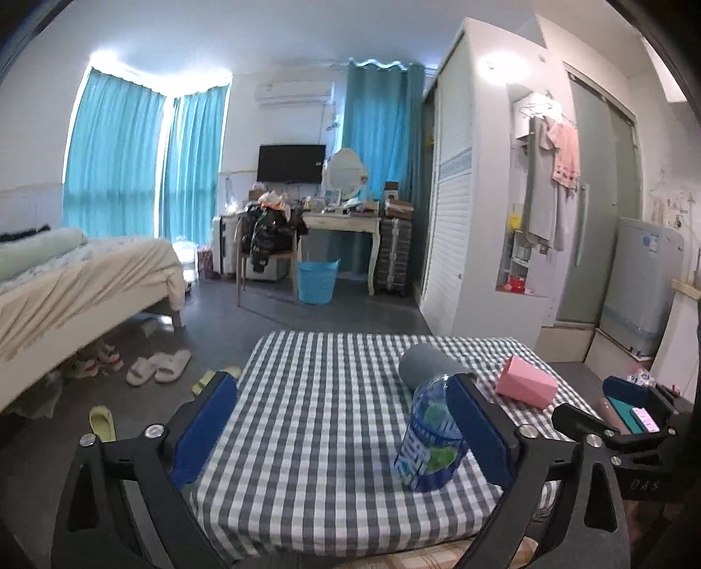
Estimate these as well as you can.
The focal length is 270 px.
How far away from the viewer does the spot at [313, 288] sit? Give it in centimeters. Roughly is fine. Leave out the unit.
211
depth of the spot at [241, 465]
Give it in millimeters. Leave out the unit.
226
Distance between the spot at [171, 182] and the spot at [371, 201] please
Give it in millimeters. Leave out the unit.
2676
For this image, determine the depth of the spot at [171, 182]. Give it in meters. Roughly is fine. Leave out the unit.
2.85
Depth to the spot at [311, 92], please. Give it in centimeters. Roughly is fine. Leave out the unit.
222
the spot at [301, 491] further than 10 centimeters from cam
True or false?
true
